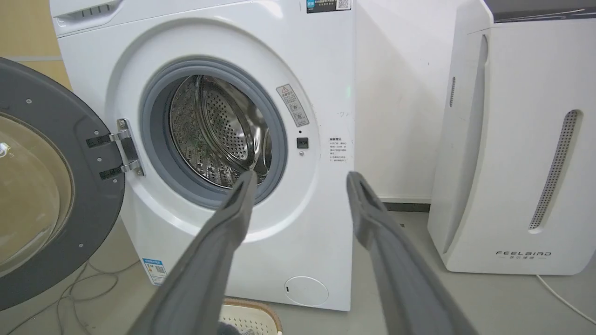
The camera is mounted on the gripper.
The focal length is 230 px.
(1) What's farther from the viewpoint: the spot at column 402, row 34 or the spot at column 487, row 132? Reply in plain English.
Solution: It would be the spot at column 402, row 34.
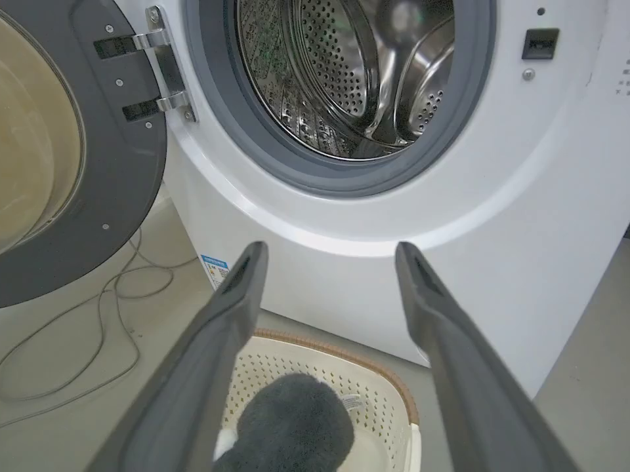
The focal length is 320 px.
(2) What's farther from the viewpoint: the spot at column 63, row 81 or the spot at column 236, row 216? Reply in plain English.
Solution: It would be the spot at column 236, row 216.
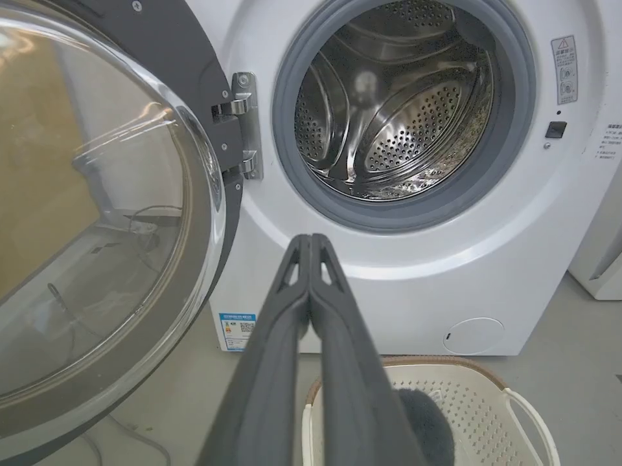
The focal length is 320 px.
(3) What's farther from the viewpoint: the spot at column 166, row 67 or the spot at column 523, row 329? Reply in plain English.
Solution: It would be the spot at column 523, row 329.
